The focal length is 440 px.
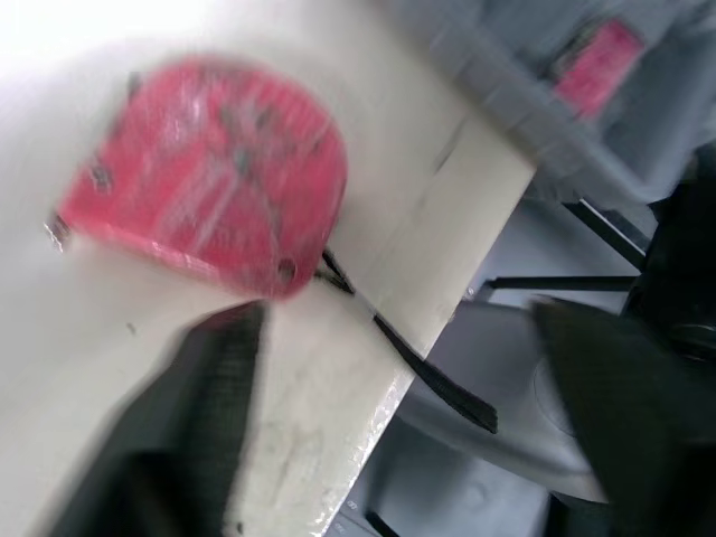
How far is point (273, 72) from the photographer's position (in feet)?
0.414

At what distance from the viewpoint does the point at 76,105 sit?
0.108m

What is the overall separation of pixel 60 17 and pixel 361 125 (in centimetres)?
8.4

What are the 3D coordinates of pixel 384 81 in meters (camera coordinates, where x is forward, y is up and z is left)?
(0.138, 0.061, -0.007)

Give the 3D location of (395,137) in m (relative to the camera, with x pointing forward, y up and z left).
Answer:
(0.138, 0.043, -0.011)

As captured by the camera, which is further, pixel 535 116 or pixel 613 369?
pixel 535 116

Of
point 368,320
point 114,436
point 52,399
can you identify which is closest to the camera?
point 114,436

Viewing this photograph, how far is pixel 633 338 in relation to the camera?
0.246ft

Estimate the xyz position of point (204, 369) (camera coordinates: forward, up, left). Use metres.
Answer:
(0.069, -0.015, 0.025)

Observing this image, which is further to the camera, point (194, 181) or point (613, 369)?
point (194, 181)

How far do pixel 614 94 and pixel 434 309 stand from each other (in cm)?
10.1

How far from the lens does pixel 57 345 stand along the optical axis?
100 mm

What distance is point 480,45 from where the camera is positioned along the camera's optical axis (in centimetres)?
13.1

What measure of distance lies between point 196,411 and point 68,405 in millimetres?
54

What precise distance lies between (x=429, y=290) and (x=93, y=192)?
92 millimetres

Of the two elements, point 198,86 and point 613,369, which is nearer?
point 613,369

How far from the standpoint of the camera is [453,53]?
13.9cm

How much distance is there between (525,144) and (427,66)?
0.042 m

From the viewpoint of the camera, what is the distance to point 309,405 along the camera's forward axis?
0.386 feet

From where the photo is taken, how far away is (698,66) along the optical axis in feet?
0.547

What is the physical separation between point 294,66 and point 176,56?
0.108ft

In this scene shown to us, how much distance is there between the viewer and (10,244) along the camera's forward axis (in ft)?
0.328

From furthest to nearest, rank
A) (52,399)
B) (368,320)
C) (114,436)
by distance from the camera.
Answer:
(368,320) > (52,399) > (114,436)
